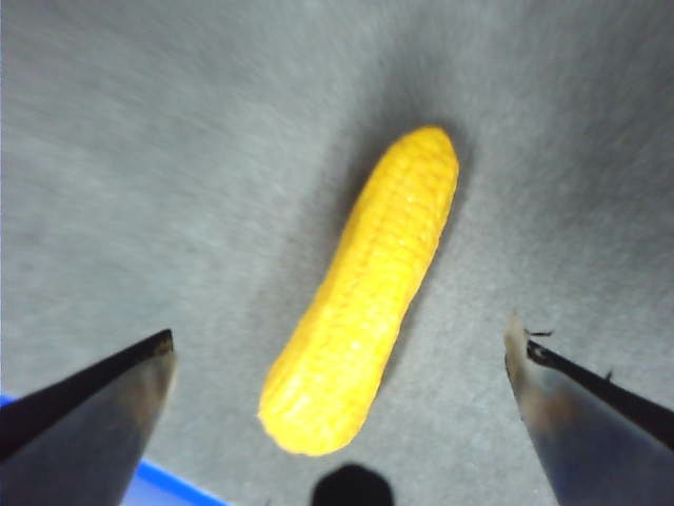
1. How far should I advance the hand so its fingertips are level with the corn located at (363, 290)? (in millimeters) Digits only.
35
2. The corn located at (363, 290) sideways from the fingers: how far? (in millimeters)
7 right
